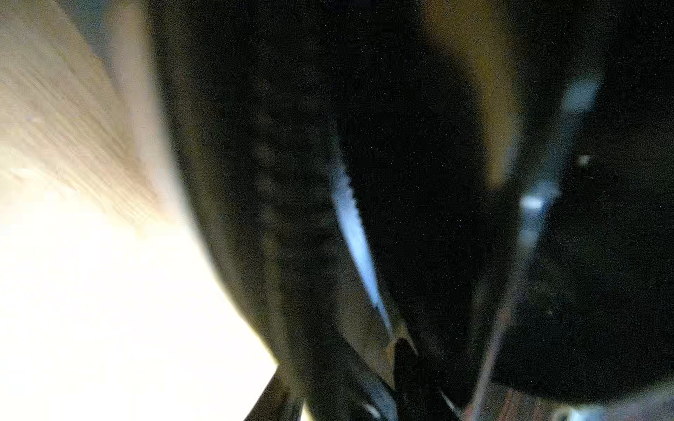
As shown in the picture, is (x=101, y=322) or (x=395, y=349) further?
(x=101, y=322)

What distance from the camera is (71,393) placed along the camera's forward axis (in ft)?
0.337

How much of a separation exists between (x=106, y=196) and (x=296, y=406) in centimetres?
10.3

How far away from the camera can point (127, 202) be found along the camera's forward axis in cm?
10.0

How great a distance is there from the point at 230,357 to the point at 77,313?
9.1 cm

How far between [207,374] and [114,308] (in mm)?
76

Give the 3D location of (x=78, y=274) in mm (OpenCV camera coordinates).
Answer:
(-105, 24, 94)

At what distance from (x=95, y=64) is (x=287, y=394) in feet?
0.400

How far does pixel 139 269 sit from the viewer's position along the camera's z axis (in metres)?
0.109

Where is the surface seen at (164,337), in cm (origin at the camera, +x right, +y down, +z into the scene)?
(-9.4, 6.4, 12.6)

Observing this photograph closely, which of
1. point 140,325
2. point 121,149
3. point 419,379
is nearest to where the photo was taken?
point 419,379

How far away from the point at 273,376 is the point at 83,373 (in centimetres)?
9.8

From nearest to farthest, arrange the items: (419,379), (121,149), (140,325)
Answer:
1. (419,379)
2. (121,149)
3. (140,325)

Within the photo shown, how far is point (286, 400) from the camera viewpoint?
0.072 m

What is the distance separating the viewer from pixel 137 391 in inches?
4.85

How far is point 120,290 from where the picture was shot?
106 millimetres

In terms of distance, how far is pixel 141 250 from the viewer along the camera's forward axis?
0.354 ft

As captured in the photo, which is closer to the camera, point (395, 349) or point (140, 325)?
point (395, 349)

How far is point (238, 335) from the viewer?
16.1 cm

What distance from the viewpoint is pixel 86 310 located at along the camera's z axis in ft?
0.325

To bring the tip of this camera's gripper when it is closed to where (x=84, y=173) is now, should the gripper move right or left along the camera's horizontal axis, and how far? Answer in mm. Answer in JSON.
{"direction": "left", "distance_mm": 96}

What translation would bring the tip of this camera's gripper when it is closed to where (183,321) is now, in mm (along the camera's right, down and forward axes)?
(-87, 8, 36)

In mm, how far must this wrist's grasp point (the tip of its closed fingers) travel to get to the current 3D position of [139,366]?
109

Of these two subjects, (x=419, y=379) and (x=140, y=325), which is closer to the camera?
(x=419, y=379)

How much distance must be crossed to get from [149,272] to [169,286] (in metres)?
0.013

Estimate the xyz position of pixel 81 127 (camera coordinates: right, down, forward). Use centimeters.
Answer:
(-9.3, -2.8, 8.5)

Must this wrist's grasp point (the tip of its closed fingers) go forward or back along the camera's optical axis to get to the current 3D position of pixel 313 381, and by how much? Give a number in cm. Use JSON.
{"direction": "back", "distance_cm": 2.0}
